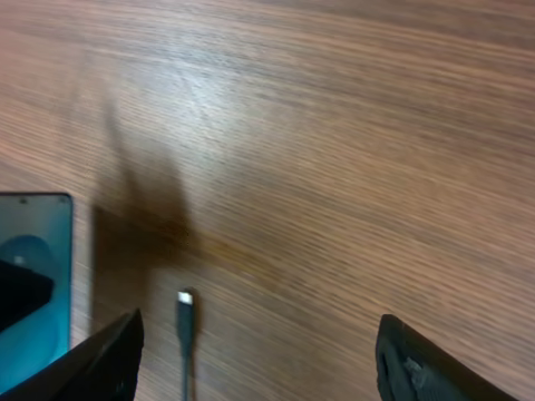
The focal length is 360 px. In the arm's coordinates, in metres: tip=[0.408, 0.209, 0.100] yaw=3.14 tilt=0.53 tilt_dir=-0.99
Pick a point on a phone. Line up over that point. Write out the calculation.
Phone: pixel (9, 224)
Where the gripper would land: (322, 263)
Gap right in the picture ≈ -0.170 m
Gap up in the picture ≈ 0.021 m
Picture right, in the arm's axes = (cos(yaw), sin(yaw)) = (cos(3.14), sin(3.14)) = (-1.000, 0.002)
Picture up, in the arm's axes = (-sin(yaw), cos(yaw)) = (-0.002, -1.000)
Move = gap right × picture right + gap up × picture up = -0.170 × (-1.000, 0.002) + 0.021 × (-0.002, -1.000) = (0.170, -0.021) m
New position = tip + move = (0.408, 0.209) + (0.170, -0.021) = (0.578, 0.188) m
Length of the move = √(0.170² + (-0.021)²) = 0.171 m
Lined up to begin with (within 0.02 m)? 0.171 ≥ 0.02, so no
